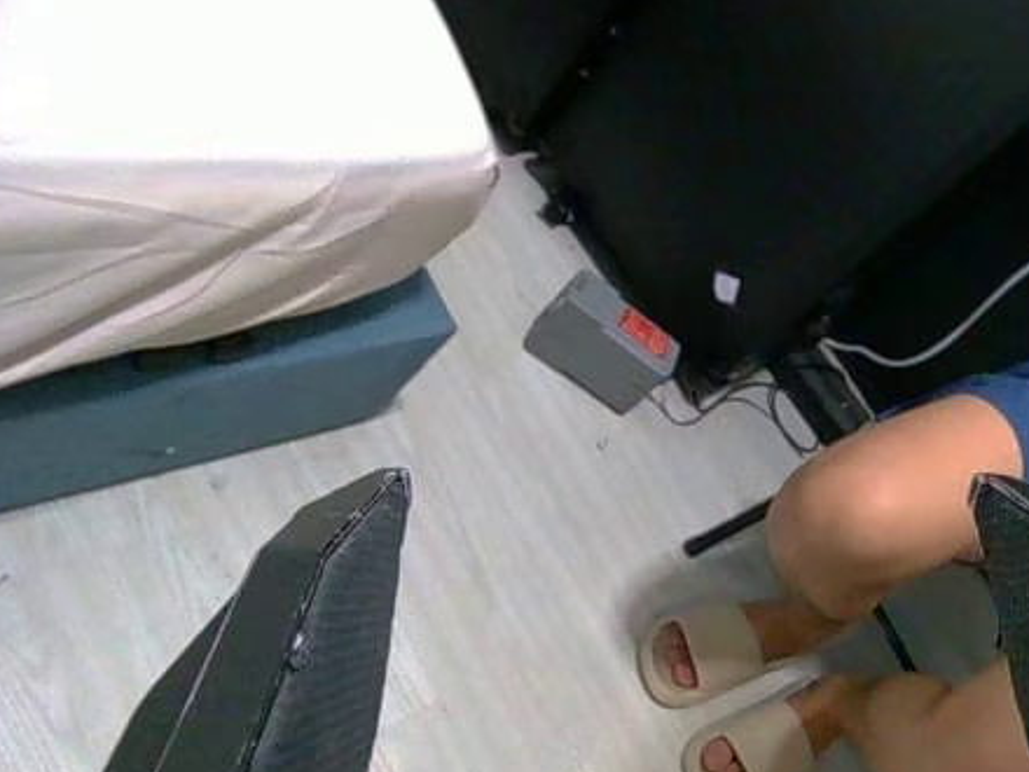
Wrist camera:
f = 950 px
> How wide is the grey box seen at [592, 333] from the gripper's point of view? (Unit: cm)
I'd put it at 17.1 centimeters.
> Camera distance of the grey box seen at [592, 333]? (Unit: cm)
Roughly 119.7 centimeters.
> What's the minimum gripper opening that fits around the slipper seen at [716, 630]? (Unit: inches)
Around 3.8 inches across.
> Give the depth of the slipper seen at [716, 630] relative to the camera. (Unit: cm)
Around 109.1 centimeters.
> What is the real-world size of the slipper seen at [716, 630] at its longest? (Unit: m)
My estimate is 0.137 meters.
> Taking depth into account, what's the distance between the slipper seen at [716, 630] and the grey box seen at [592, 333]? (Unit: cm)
Close to 39.2 centimeters.
